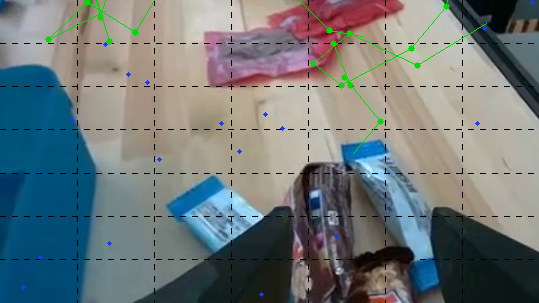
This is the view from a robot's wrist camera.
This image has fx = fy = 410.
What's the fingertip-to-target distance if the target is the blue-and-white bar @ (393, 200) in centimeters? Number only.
10.3

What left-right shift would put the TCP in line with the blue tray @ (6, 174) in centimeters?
20.3 left

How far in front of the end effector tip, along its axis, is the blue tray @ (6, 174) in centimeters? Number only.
12.7

